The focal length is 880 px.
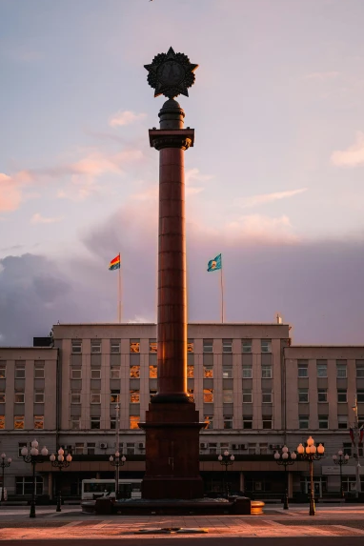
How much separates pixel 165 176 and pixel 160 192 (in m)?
1.01

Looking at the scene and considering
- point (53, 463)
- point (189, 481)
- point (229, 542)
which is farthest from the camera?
point (53, 463)

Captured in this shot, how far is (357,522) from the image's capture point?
4304cm

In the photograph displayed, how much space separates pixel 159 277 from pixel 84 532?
20383 millimetres

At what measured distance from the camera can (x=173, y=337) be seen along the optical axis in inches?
2076

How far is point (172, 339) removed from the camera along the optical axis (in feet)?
173

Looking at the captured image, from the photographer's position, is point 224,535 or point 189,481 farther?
point 189,481

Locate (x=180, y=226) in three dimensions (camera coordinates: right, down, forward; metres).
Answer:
(-0.09, -2.87, 53.92)

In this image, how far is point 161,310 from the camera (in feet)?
175

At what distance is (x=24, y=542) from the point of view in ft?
99.7

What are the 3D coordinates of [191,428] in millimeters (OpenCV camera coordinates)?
(524, 9007, 50888)

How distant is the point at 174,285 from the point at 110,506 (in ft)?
44.4

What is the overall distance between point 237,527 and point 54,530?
26.1 feet

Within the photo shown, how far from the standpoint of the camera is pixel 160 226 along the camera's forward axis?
178ft

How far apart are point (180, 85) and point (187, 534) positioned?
32540mm

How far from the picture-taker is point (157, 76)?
57933 mm

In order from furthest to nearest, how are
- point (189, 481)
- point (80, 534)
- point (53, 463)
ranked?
point (53, 463) > point (189, 481) > point (80, 534)

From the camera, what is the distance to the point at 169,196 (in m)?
54.2

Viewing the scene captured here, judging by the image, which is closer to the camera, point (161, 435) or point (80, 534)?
point (80, 534)

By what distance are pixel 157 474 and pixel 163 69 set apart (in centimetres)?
2623

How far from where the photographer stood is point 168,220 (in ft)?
177

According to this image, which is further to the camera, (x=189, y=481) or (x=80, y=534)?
(x=189, y=481)

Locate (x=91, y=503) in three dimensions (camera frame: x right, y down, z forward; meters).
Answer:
(-5.54, 14.19, 53.89)
